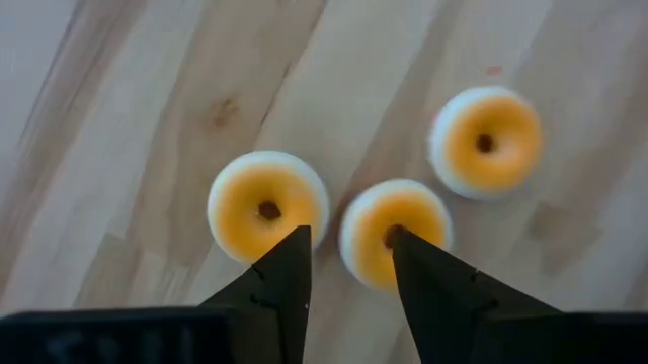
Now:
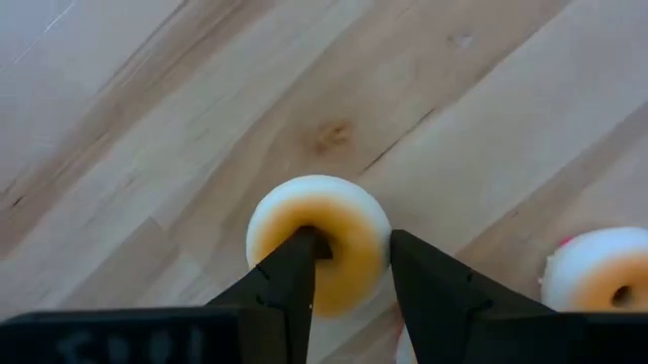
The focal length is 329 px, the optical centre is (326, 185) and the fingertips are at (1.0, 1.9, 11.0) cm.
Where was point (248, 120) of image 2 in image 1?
[153, 121]
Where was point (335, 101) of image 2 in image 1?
[215, 82]
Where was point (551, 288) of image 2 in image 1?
[432, 157]
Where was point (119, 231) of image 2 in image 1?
[86, 252]
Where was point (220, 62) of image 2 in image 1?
[112, 82]
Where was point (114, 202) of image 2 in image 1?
[72, 230]
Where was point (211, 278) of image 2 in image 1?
[176, 261]
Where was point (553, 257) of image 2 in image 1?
[429, 136]
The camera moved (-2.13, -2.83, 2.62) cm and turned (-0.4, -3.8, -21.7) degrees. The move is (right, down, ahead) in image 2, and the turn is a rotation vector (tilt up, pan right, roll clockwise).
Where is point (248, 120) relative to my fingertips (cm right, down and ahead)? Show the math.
In image 1: (153, 121)
Lens distortion: small
Without the rotation = (153, 121) rotated by (0.4, 3.8, 21.7) degrees = (214, 67)
Parallax in y = 67 - 120 = -53 px
Pixels from centre = 67 - 185 = -118 px
Depth = (focal length * move down - pixels from centre * move ahead) / parallax = (329 * (-2.83) - (-118) * 2.62) / (-53) = (-931.07 - (-309.16)) / (-53) = -621.91 / (-53) = 11.7 cm
Right of the camera = (x - centre x) * depth / focal length = (248 - 326) * 11.7 / 329 = -2.8 cm
Down from the camera = (y - centre y) * depth / focal length = (120 - 185) * 11.7 / 329 = -2.3 cm
From the fingertips = (right, down, depth) - fingertips = (-2.8, -2.3, 11.7) - (1.0, 1.9, 11.0) = (-3.8, -4.2, 0.7) cm
If I closed now, would that point be between the fingertips? no
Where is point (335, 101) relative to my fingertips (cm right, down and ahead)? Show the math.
In image 1: (215, 82)
Lens distortion: small
Without the rotation = (215, 82) rotated by (0.4, 3.8, 21.7) degrees = (283, 52)
Parallax in x = 283 - 335 = -52 px
Pixels from centre = 283 - 326 = -43 px
Depth = (focal length * move right - pixels from centre * move ahead) / parallax = (329 * (-2.13) - (-43) * 2.62) / (-52) = (-700.77 - (-112.66)) / (-52) = -588.11 / (-52) = 11.3 cm
Right of the camera = (x - centre x) * depth / focal length = (335 - 326) * 11.3 / 329 = 0.3 cm
Down from the camera = (y - centre y) * depth / focal length = (101 - 185) * 11.3 / 329 = -2.9 cm
From the fingertips = (right, down, depth) - fingertips = (0.3, -2.9, 11.3) - (1.0, 1.9, 11.0) = (-0.7, -4.8, 0.3) cm
If I closed now, would that point be between the fingertips? no
